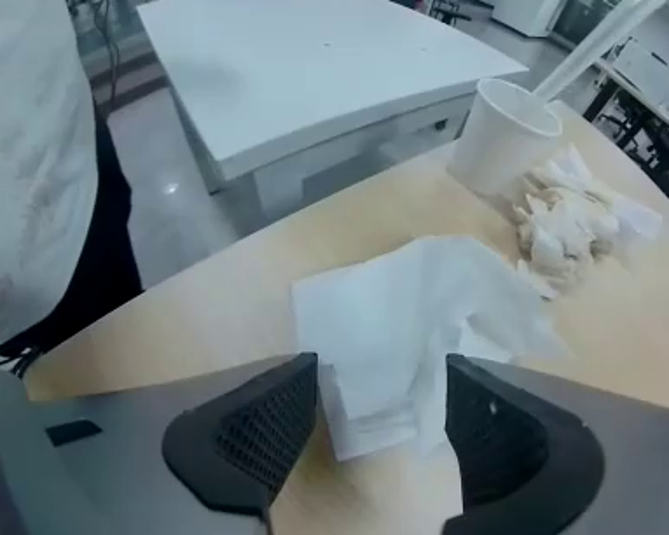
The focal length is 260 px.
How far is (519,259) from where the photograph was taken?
15.8cm

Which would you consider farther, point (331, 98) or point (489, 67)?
point (489, 67)

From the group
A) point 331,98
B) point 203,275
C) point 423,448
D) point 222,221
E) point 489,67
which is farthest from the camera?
point 222,221

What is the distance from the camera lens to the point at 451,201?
6.92 inches

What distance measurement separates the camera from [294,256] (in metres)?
0.15

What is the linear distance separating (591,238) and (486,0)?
7.38 metres

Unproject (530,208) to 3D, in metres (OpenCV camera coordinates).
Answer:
(0.152, -0.043, 0.169)

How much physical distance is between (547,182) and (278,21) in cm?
46.7

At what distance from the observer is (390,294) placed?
0.13 metres

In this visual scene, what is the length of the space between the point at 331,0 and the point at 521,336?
2.387ft

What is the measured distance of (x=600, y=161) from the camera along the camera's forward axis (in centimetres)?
22.9

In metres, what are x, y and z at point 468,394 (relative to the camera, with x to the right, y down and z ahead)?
(0.041, 0.042, 0.075)

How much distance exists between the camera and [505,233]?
0.17 meters

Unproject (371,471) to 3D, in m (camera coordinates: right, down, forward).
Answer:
(0.014, 0.092, 0.106)

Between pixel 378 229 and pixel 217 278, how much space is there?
9.9 centimetres

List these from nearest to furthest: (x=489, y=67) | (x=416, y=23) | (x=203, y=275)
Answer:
(x=203, y=275) < (x=489, y=67) < (x=416, y=23)

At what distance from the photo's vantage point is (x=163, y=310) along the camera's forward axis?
136mm

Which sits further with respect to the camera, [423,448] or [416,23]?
[416,23]

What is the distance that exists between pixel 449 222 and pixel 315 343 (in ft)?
0.38

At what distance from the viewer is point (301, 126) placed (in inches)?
7.88

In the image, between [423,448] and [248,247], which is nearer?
[423,448]

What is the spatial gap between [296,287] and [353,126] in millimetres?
175

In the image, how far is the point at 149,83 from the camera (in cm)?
142.8
